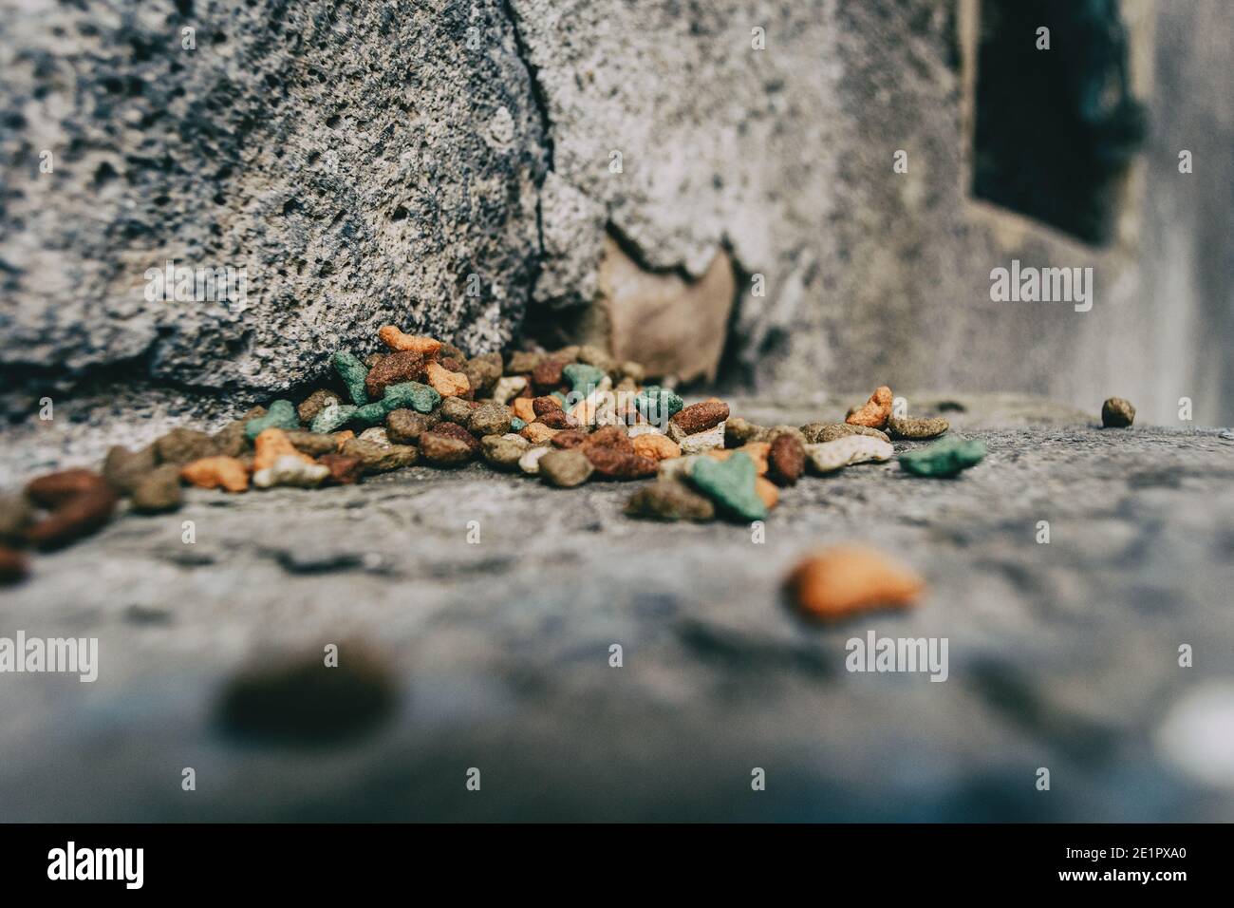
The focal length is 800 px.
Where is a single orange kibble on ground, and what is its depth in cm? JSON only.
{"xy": [851, 582], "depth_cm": 7.4}
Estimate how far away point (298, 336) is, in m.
0.117
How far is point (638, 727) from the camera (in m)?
0.065
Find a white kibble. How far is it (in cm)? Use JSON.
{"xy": [848, 452], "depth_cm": 11.1}
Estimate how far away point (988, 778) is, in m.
0.061
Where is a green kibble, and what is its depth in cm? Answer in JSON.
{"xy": [944, 457], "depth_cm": 10.4}
